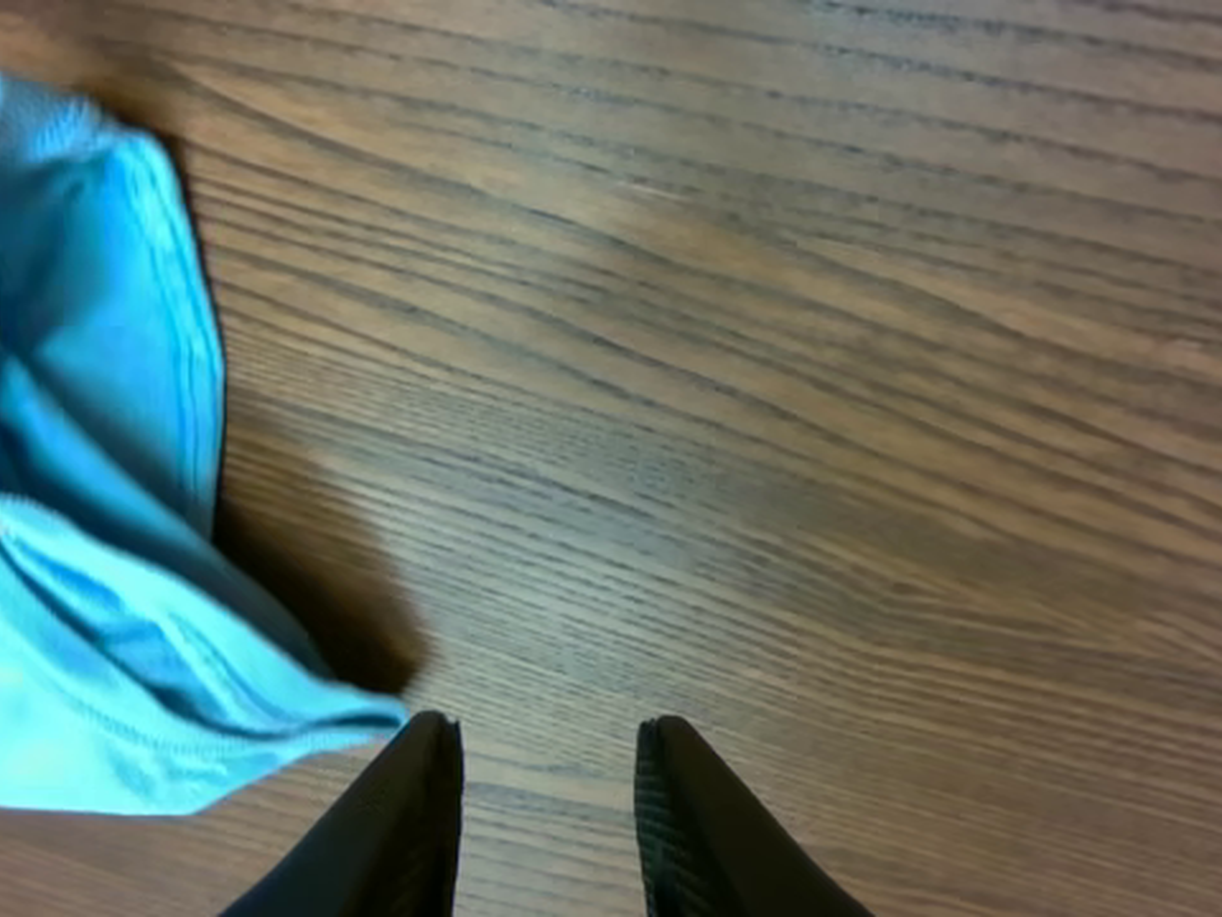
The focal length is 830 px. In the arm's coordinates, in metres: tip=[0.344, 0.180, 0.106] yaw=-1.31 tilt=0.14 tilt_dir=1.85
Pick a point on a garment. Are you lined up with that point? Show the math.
Garment: pixel (6, 653)
Where the gripper would land: (612, 405)
Offset right in the picture ≈ -0.162 m
Offset up in the picture ≈ -0.074 m
Picture right, in the arm's axes = (cos(yaw), sin(yaw)) = (cos(-1.31), sin(-1.31)) = (0.258, -0.966)
Picture up, in the arm's axes = (-sin(yaw), cos(yaw)) = (0.966, 0.258)
Move = offset right * picture right + offset up * picture up = -0.162 * (0.258, -0.966) + (-0.074) * (0.966, 0.258) = (-0.113, 0.137) m
Target = tip + move = (0.344, 0.180) + (-0.113, 0.137) = (0.231, 0.317) m
Distance to move = sqrt((-0.113)^2 + 0.137^2) = 0.178 m
Lined up (within 0.02 m)? 0.178 >= 0.02, so no
